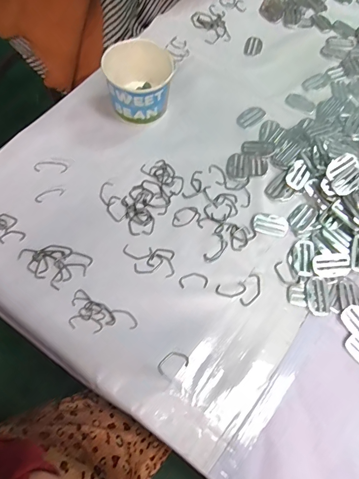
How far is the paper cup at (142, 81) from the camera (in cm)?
51.9
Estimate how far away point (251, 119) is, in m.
0.550
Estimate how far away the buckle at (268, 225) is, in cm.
47.8
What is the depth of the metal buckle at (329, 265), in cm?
45.1
